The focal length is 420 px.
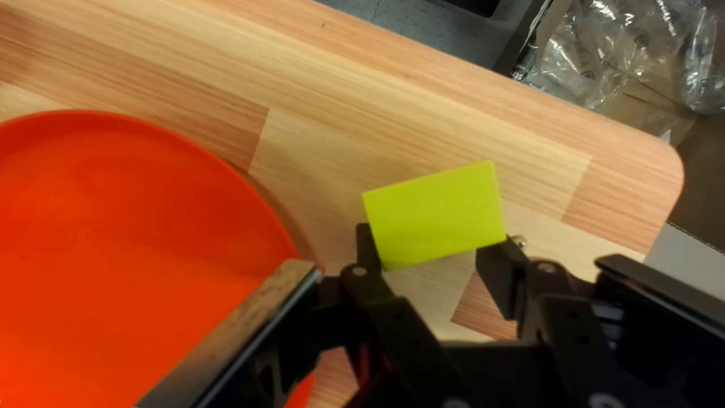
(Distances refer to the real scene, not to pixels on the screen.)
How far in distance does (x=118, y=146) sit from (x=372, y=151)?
11.2cm

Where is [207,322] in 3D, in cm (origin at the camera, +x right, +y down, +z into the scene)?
(-7.5, 5.5, 19.8)

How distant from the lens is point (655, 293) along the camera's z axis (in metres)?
0.112

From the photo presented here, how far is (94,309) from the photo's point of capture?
0.200 m

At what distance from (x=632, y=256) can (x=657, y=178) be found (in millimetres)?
36

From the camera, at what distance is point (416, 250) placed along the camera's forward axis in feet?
0.476

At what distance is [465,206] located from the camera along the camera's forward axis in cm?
14.3

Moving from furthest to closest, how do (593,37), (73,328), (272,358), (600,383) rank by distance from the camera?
1. (593,37)
2. (73,328)
3. (272,358)
4. (600,383)

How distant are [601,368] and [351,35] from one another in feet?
0.499

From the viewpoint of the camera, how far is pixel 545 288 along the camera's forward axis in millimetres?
118

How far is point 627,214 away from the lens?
0.609ft

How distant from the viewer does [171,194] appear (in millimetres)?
188

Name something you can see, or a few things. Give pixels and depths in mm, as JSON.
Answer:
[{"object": "yellow block", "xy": [435, 214], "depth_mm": 144}, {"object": "table", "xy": [317, 142], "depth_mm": 185}]

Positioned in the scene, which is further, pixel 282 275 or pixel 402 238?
pixel 402 238

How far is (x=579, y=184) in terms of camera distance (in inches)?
7.25

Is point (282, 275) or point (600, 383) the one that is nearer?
point (600, 383)

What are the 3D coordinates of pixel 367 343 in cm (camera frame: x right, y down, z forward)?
(0.1, 3.4, 10.2)

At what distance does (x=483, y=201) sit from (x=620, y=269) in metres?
0.045
